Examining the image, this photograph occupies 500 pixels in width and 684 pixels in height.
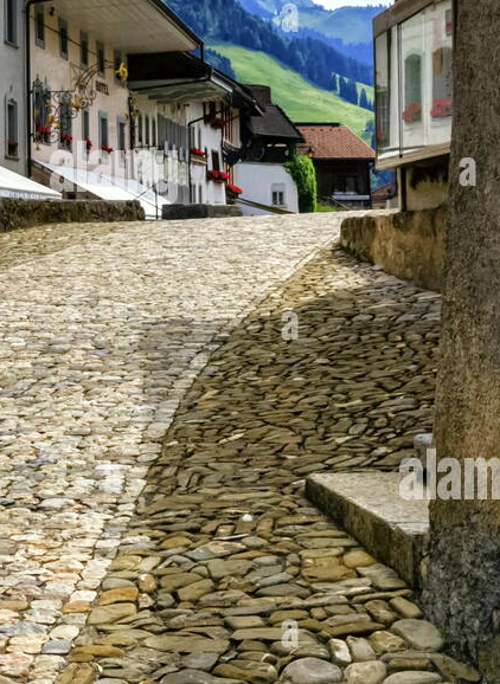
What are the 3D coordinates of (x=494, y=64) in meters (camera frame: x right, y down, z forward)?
(0.83, -0.95, 5.01)

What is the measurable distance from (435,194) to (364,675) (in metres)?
9.62

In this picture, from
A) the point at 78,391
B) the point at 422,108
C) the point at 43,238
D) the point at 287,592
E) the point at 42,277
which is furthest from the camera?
the point at 43,238

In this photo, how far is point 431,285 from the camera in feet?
44.1

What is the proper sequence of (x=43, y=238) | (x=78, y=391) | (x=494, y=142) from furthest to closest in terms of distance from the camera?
(x=43, y=238) > (x=78, y=391) > (x=494, y=142)

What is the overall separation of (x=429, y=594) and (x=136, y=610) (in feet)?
3.92

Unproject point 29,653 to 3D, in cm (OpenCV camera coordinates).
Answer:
(-83, 117, 554)

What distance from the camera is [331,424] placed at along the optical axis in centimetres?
869

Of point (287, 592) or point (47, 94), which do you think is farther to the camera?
point (47, 94)

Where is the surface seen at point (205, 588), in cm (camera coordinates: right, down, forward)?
(-19, 102, 613)

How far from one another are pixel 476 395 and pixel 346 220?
13552 mm

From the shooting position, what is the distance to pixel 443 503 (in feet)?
17.6

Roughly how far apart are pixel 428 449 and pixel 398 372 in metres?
2.37

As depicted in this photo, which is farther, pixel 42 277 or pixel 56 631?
pixel 42 277

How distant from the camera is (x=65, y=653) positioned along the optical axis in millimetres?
5532

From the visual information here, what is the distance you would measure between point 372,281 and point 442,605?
932 cm

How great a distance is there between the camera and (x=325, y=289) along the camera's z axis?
14.2m

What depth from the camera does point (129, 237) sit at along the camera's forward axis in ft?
73.5

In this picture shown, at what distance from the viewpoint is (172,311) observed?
14.1 meters

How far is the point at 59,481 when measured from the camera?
8202 mm

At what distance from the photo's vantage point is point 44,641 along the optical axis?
566 centimetres

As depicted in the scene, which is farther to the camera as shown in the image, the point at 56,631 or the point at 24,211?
the point at 24,211

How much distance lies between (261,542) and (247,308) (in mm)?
7486
